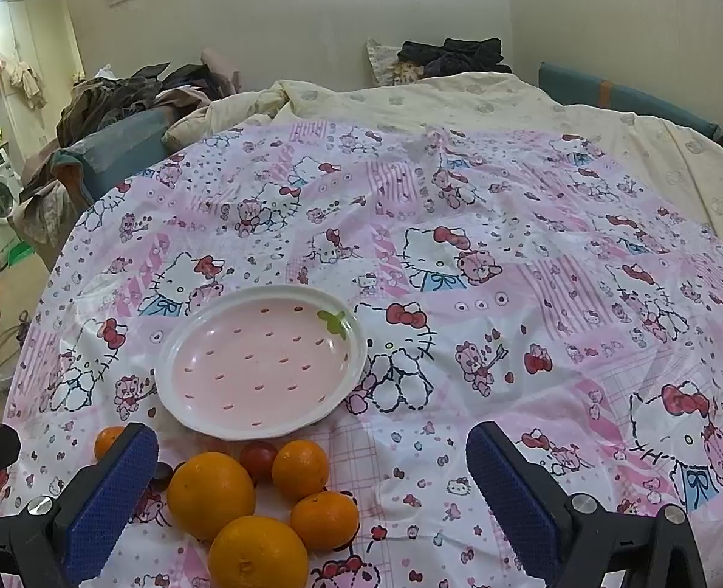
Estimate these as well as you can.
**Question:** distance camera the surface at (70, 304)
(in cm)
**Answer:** 41.1 cm

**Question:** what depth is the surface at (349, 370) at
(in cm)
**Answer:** 31.9 cm

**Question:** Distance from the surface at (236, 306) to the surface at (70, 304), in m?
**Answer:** 0.269 m

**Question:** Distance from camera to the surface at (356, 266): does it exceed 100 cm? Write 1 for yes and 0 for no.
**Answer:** 0

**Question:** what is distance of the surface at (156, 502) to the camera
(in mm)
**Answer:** 225 mm

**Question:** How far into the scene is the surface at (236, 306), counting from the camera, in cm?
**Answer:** 39.5 cm

